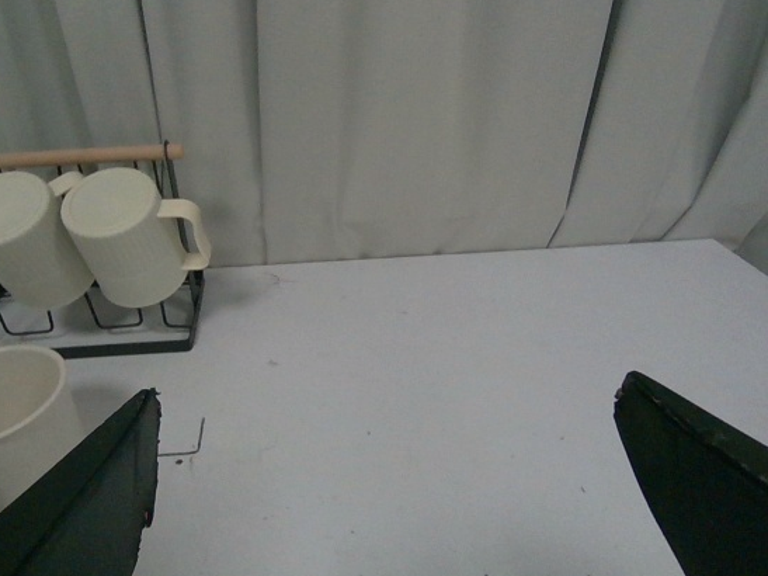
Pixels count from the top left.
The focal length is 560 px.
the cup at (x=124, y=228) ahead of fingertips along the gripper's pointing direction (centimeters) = 30.1
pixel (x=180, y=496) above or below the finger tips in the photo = below
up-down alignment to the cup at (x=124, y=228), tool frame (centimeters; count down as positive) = 11.5
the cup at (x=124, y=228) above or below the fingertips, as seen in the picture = above
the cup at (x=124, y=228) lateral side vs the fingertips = left
